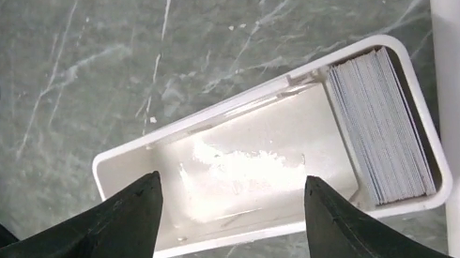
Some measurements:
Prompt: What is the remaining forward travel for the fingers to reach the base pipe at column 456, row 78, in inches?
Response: 3.8 inches

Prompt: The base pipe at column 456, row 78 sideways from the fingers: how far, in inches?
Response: right by 5.0 inches

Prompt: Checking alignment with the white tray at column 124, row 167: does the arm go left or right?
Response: left

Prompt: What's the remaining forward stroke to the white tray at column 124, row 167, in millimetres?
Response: 125 millimetres

